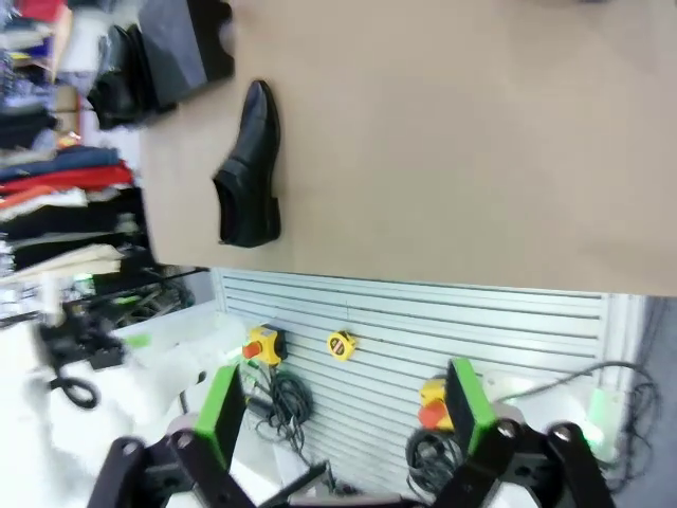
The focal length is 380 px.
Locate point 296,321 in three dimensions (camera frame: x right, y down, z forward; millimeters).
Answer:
(-100, 141, 891)

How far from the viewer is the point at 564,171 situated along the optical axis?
0.337m

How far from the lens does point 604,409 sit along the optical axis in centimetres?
44.6

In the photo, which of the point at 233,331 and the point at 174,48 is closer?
the point at 174,48

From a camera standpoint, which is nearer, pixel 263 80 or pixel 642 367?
pixel 642 367

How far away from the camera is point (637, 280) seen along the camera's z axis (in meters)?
0.305

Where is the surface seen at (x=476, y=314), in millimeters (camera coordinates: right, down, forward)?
(220, 86, 585)

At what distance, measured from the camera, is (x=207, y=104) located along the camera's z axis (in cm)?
71.0

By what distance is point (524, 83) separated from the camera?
0.341 metres

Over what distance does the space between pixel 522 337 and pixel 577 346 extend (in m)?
0.090

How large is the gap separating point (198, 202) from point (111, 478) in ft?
2.580

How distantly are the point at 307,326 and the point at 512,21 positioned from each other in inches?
28.54

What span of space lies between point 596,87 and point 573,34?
0.060 meters

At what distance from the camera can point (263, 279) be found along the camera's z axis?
94.1cm

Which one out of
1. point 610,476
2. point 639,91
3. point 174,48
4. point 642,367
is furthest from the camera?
point 174,48

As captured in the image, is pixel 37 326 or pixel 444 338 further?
pixel 444 338

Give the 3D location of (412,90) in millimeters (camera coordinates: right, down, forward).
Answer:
(88, -206, 428)

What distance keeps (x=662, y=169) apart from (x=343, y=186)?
0.405 m

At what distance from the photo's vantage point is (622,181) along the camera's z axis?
298 mm

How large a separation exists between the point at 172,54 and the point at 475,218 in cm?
62.8

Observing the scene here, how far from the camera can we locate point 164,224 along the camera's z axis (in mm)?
953

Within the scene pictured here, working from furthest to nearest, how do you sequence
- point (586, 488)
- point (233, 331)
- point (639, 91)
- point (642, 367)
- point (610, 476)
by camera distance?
point (233, 331) > point (610, 476) > point (642, 367) > point (639, 91) > point (586, 488)

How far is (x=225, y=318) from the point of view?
1.067 m
